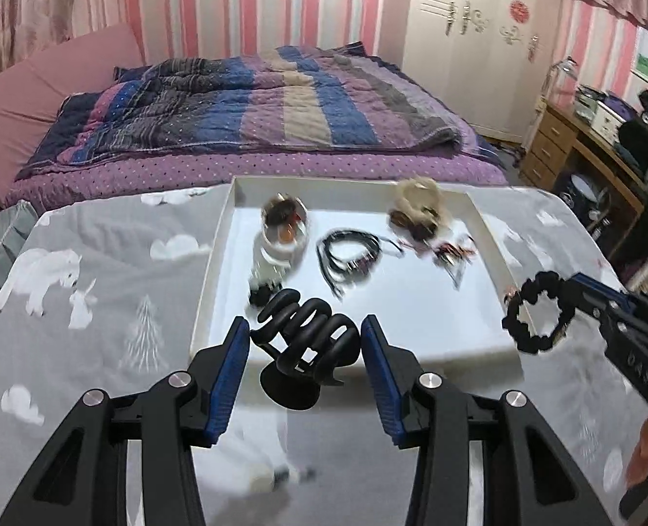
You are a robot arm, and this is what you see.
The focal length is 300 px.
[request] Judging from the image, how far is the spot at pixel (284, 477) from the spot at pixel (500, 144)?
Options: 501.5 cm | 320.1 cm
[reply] 320.1 cm
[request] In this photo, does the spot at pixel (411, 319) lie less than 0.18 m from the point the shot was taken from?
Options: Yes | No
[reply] No
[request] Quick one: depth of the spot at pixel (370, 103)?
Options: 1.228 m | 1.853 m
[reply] 1.228 m
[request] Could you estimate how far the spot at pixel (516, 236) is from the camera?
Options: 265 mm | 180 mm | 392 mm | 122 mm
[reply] 392 mm
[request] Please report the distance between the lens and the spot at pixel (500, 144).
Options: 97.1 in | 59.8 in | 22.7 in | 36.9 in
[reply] 97.1 in
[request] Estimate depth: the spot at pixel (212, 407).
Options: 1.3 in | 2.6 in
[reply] 2.6 in
